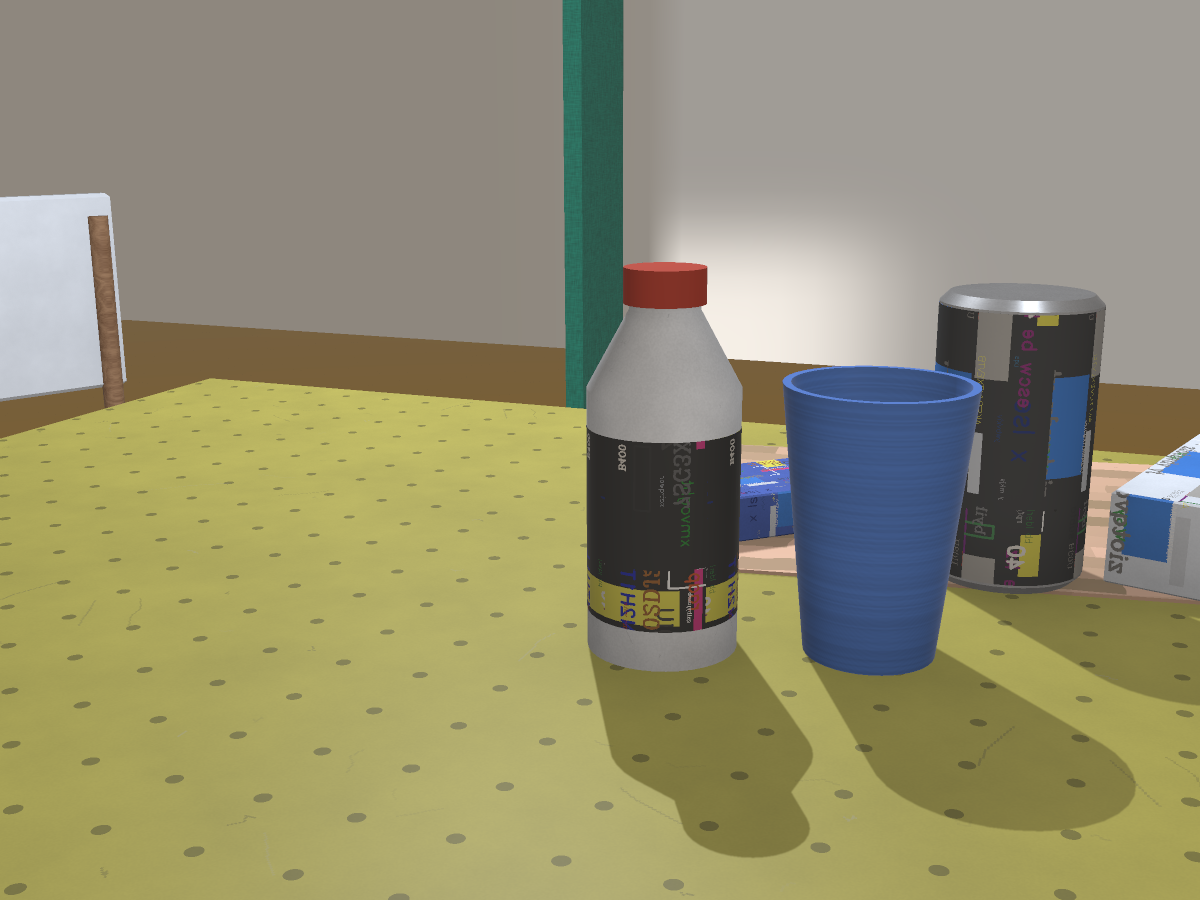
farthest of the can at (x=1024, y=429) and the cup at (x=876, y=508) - the can
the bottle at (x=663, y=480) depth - 47 cm
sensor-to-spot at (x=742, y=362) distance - 529 cm
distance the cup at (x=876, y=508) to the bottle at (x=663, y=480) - 7 cm
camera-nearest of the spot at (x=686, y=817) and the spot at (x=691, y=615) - the spot at (x=686, y=817)
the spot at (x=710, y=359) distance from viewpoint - 47 cm
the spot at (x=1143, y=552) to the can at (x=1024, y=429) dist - 8 cm
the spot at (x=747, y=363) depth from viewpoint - 527 cm
